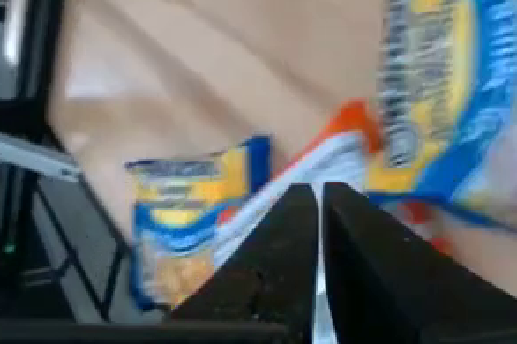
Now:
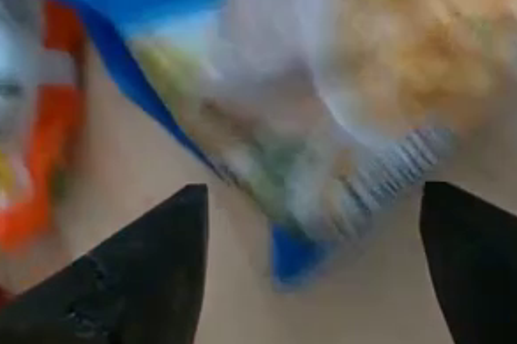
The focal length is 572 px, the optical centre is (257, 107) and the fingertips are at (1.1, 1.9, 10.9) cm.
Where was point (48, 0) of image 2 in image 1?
[406, 203]
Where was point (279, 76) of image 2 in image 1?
out of view
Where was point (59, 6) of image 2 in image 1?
[412, 203]
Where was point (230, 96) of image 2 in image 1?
out of view
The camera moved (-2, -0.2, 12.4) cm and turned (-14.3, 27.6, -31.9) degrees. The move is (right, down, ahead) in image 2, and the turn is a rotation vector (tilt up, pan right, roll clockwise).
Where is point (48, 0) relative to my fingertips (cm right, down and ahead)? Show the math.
Same point in image 1: (406, 203)
Lens distortion: small
Without the rotation = (406, 203) rotated by (14.3, -27.6, 31.9) degrees = (104, 51)
Shift in x = 104 − 48 = 56 px
Pixels from centre = 104 − 257 = -153 px
Depth = (focal length × move right − pixels from centre × move ahead) ÷ shift = (572 × (-2) − (-153) × 12.4) ÷ 56 = (-1144 − (-1897.2)) ÷ 56 = 753.2 ÷ 56 = 13.5 cm
Right of the camera = (x − centre x) × depth ÷ focal length = (48 − 257) × 13.5 ÷ 572 = -4.9 cm
Down from the camera = (y − centre y) × depth ÷ focal length = (0 − 107) × 13.5 ÷ 572 = -2.5 cm
From the fingertips = (right, down, depth) − fingertips = (-4.9, -2.5, 13.5) − (1.1, 1.9, 10.9) = (-6.0, -4.4, 2.6) cm
Would the fingertips close on that exact spot? no
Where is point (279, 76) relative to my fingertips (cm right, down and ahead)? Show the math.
Same point in image 1: out of view, so can't triangulate
Depth by eye ≈ 10.0 cm
Right of the camera = (x − centre x) × depth ÷ focal length = (279 − 257) × 10.0 ÷ 572 = 0.4 cm
Down from the camera = (y − centre y) × depth ÷ focal length = (76 − 107) × 10.0 ÷ 572 = -0.5 cm
From the fingertips = (right, down, depth) − fingertips = (0.4, -0.5, 10.0) − (1.1, 1.9, 10.9) = (-0.7, -2.4, -0.9) cm
Would the fingertips close on that exact spot? no
